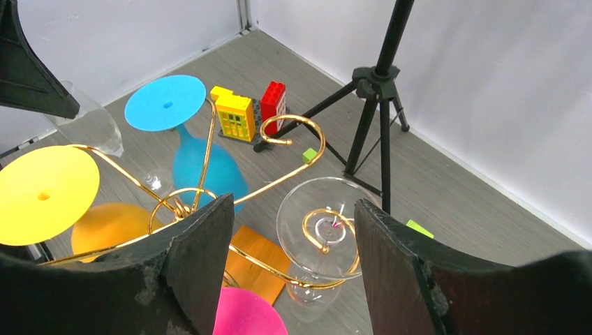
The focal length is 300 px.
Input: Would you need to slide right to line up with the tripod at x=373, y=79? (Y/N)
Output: Y
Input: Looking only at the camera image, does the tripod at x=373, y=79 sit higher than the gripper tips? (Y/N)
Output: Y
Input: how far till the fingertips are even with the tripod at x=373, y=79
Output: 26.1 centimetres
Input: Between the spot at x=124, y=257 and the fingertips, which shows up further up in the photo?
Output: the fingertips
